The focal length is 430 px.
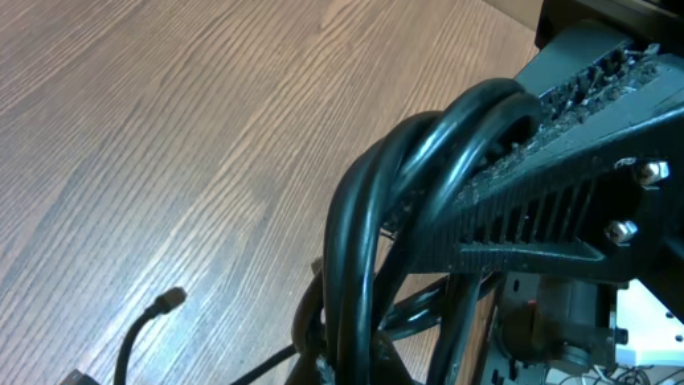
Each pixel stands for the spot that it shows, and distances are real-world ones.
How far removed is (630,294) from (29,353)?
1.719ft

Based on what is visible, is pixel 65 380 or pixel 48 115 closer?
pixel 65 380

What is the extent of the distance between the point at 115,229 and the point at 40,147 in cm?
12.3

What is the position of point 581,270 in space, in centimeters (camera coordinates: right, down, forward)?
(6.9, 2.2, 12.0)

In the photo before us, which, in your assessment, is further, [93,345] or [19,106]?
[19,106]

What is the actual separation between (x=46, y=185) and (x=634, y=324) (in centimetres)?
56.3

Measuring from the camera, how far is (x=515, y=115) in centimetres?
9.4

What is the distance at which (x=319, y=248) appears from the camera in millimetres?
496

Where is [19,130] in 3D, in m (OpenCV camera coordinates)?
(-0.341, -0.066, 0.466)

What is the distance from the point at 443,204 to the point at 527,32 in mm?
793

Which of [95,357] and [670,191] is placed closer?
[670,191]

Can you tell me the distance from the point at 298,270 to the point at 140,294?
159mm

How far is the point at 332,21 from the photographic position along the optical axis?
0.649 metres

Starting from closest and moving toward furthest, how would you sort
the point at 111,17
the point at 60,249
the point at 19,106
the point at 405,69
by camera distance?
the point at 60,249 → the point at 19,106 → the point at 111,17 → the point at 405,69

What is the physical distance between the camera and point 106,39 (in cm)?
53.8

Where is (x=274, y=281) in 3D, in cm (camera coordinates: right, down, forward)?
(-7.2, 9.6, 46.8)

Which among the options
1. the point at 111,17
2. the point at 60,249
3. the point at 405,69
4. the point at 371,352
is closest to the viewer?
the point at 371,352

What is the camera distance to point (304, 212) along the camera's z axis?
510 millimetres

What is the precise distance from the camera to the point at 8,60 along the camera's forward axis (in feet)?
1.625

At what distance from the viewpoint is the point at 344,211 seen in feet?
0.258

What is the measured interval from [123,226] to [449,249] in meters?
0.429

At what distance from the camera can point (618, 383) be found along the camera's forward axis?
1390 mm

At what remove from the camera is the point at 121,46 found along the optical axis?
1.769ft
